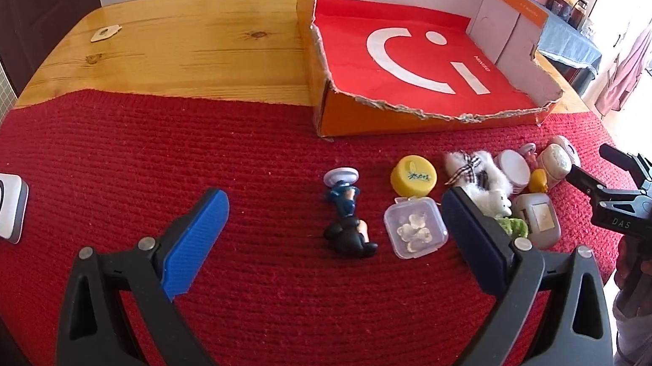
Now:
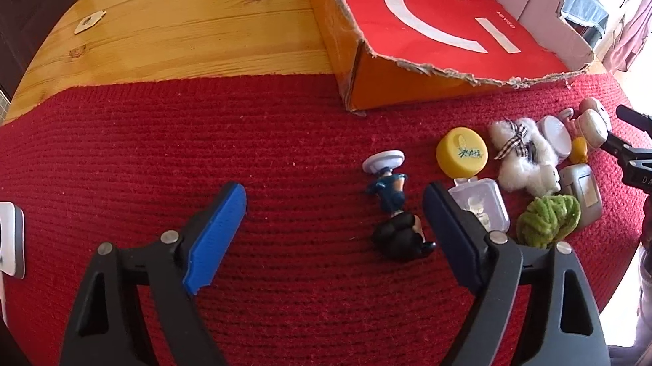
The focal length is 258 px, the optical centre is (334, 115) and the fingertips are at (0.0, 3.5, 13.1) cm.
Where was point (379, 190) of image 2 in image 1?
[333, 198]
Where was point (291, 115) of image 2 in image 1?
[272, 136]
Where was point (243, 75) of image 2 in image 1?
[237, 101]
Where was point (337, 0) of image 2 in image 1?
[317, 45]
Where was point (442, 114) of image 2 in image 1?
[401, 144]
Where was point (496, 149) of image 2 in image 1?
[447, 175]
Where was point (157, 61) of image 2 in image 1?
[166, 80]
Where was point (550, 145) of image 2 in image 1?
[505, 175]
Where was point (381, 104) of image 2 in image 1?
[347, 133]
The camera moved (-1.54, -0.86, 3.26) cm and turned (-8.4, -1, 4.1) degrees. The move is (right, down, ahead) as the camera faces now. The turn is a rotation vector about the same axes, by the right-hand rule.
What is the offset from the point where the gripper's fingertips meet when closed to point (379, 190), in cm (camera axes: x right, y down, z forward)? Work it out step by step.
Same point in image 1: (333, 198)
Lens distortion: small
Without the rotation = (333, 198) rotated by (8.4, 1, -4.1) degrees = (342, 158)
Disparity in x = 342 - 379 = -37 px
Pixels from centre = 342 - 334 = 8 px
Depth = (focal length * move right - pixels from centre * move ahead) / disparity = (258 * (-1.54) - 8 * 3.26) / (-37) = (-397.32 - 26.08) / (-37) = -423.4 / (-37) = 11.4 cm
Right of the camera = (x - centre x) * depth / focal length = (379 - 334) * 11.4 / 258 = 2.0 cm
Down from the camera = (y - centre y) * depth / focal length = (190 - 115) * 11.4 / 258 = 3.3 cm
Offset = (right, down, depth) - fingertips = (2.0, 3.3, 11.4) - (0.0, 3.5, 13.1) = (2.0, -0.2, -1.7) cm
Between the fingers? maybe
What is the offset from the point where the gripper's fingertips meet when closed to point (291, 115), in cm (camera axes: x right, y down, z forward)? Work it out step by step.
Same point in image 1: (272, 136)
Lens distortion: small
Without the rotation = (272, 136) rotated by (8.4, 1, -4.1) degrees = (277, 102)
Disparity in x = 277 - 291 = -14 px
Pixels from centre = 277 - 334 = -57 px
Depth = (focal length * move right - pixels from centre * move ahead) / disparity = (258 * (-1.54) - (-57) * 3.26) / (-14) = (-397.32 - (-185.82)) / (-14) = -211.5 / (-14) = 15.1 cm
Right of the camera = (x - centre x) * depth / focal length = (291 - 334) * 15.1 / 258 = -2.5 cm
Down from the camera = (y - centre y) * depth / focal length = (115 - 115) * 15.1 / 258 = 0.0 cm
Offset = (right, down, depth) - fingertips = (-2.5, 0.0, 15.1) - (0.0, 3.5, 13.1) = (-2.5, -3.5, 2.0) cm
Between the fingers? no
